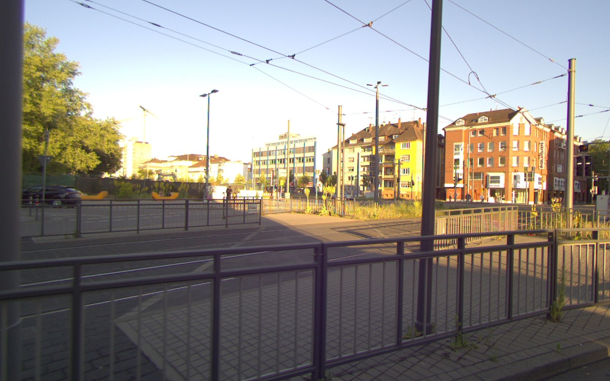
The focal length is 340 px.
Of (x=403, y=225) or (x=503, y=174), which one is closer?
(x=403, y=225)

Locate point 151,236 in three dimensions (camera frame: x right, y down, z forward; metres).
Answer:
(-3.97, 1.16, 9.01)

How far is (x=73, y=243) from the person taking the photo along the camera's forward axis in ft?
25.8

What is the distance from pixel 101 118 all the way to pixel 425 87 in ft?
190

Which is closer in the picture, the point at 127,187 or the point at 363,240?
the point at 363,240

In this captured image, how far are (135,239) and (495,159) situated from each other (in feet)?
265

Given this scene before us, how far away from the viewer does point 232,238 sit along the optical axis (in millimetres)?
9023

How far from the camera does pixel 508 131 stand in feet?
239

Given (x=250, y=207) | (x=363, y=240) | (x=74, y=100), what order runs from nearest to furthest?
(x=363, y=240) < (x=250, y=207) < (x=74, y=100)

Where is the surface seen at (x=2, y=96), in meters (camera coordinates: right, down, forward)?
(-1.84, -0.55, 2.14)

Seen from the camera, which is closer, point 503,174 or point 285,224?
point 285,224

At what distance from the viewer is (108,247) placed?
296 inches

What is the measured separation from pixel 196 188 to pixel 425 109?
4969 cm

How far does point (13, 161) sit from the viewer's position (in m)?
2.19

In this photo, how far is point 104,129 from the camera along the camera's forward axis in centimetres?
5320

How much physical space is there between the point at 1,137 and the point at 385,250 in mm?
6865

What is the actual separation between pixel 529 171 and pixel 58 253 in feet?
265

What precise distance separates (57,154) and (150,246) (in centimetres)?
5301

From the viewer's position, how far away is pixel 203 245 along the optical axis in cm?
791

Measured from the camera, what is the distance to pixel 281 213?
17049mm

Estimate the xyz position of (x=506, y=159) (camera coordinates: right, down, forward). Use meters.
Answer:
(43.48, -6.44, 72.88)

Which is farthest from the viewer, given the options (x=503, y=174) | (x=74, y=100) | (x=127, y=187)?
(x=503, y=174)

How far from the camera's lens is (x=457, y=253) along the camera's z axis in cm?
717
